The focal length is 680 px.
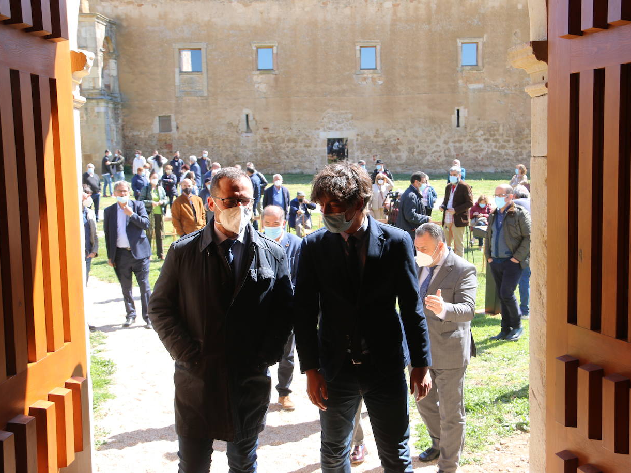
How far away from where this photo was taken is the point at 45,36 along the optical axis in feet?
10.6

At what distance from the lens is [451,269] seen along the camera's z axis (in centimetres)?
433

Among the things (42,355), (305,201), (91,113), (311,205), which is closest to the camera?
(42,355)

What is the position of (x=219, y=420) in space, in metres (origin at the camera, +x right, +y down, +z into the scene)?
(-0.46, 0.88, 3.25)

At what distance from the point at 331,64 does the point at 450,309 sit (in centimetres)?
2434

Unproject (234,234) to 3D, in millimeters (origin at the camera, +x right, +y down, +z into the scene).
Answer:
(-401, -12, 3383)

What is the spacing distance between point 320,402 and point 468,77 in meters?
25.7

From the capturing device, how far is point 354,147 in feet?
91.5

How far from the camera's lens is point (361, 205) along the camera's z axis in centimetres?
331

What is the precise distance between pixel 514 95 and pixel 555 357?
84.0 feet

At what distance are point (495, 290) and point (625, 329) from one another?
217 inches

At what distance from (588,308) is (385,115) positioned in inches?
984

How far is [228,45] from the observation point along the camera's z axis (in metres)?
27.2

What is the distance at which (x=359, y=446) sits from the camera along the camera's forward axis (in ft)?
15.3

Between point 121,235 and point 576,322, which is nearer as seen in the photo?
point 576,322

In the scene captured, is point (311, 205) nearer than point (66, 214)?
No

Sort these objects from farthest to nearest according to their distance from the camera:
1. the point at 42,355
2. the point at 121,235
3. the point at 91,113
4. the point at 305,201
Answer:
the point at 91,113
the point at 305,201
the point at 121,235
the point at 42,355

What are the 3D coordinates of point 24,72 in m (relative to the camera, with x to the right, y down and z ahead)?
(-1.30, -0.73, 3.03)

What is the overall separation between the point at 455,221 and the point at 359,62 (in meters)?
17.3

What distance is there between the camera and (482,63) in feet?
88.8

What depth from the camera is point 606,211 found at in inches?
119

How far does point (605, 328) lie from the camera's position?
3088 millimetres
